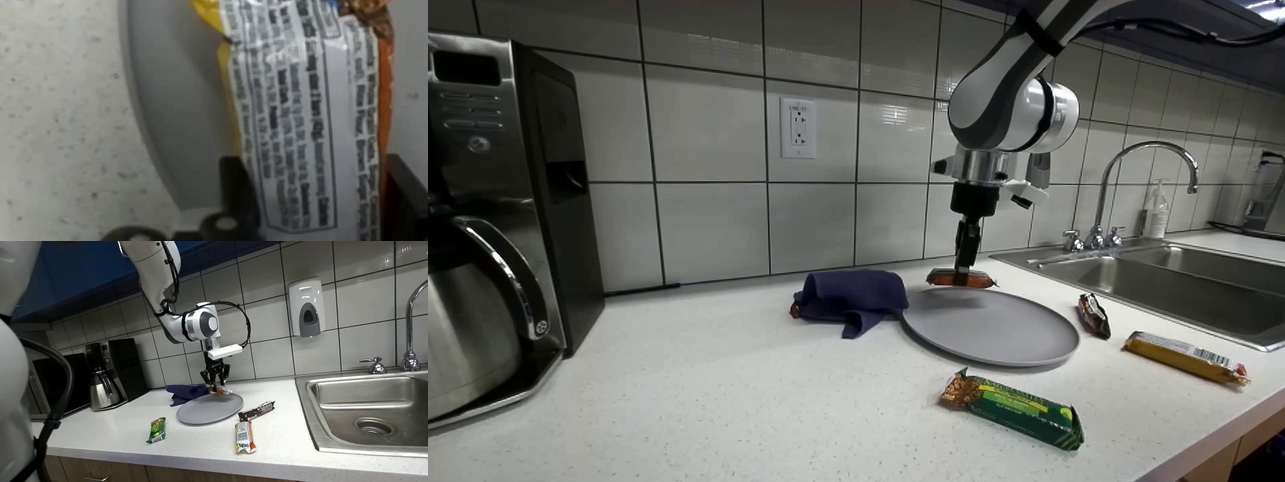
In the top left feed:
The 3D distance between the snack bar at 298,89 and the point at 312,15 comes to 1.8 centimetres.
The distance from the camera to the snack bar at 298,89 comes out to 14.3 centimetres.
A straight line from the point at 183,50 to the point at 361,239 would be 8.3 centimetres long.
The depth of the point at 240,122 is 15.0 centimetres.
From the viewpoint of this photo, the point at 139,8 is 18.4 centimetres away.
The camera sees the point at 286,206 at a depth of 15.4 centimetres.
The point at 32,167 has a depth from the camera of 22.0 centimetres.
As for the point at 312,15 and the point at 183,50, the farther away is the point at 183,50.
